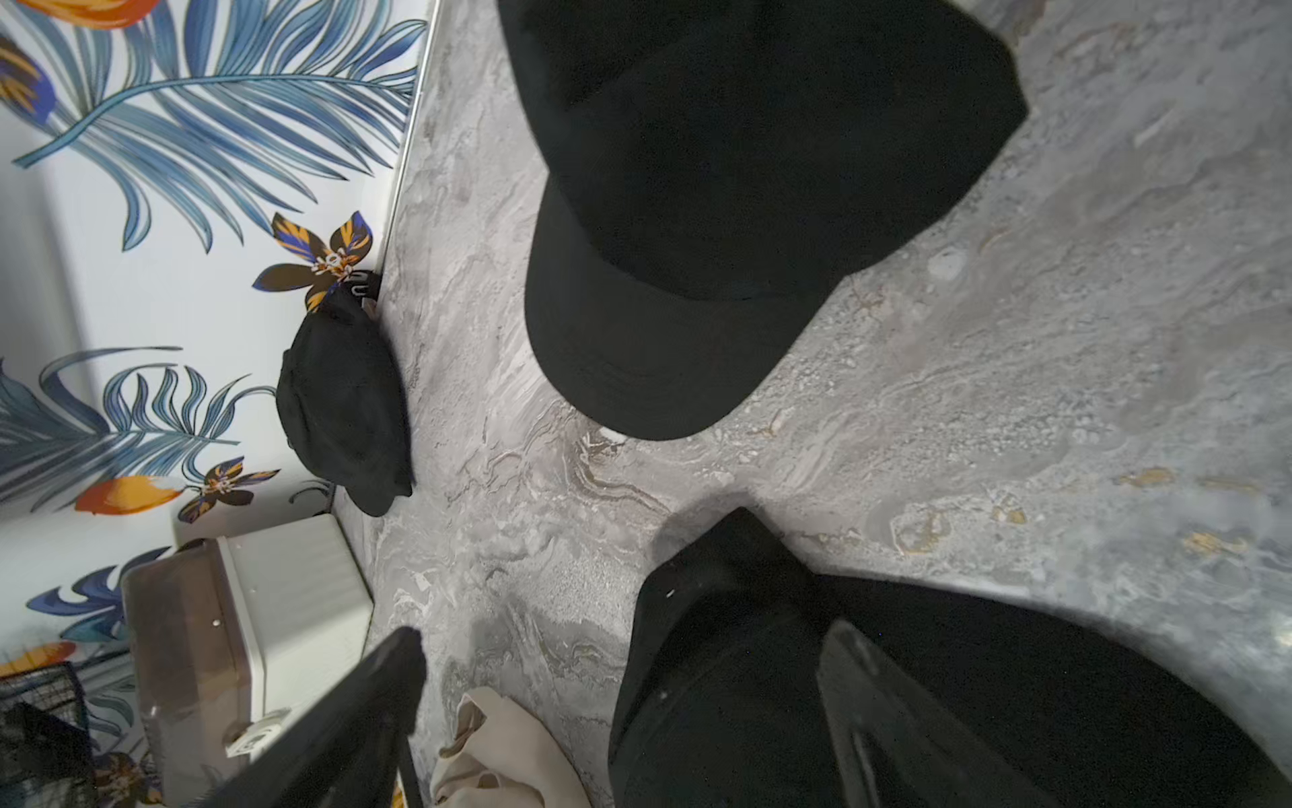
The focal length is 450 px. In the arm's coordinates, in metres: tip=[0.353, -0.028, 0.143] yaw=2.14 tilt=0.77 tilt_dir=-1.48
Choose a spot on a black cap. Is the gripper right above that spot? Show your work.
Black cap: pixel (343, 416)
Spot straight below the gripper: (833, 486)
Offset right in the image ≈ -0.421 m
Offset up in the image ≈ -0.017 m, after correcting for the viewing angle (in raw pixels, the point is above the landing spot)
Image right, in the arm's axes = (cos(yaw), sin(yaw)) = (cos(2.14), sin(2.14)) = (-0.539, 0.842)
Image up, in the arm's axes = (-sin(yaw), cos(yaw)) = (-0.842, -0.539)
Move = offset right × image right + offset up × image up = -0.421 × (-0.539, 0.842) + (-0.017) × (-0.842, -0.539) = (0.241, -0.345) m
Goal = tip + move = (0.353, -0.028) + (0.241, -0.345) = (0.594, -0.373) m
Length of the move = √(0.241² + (-0.345)²) = 0.421 m
Lined up (within 0.02 m)? 0.421 ≥ 0.02, so no
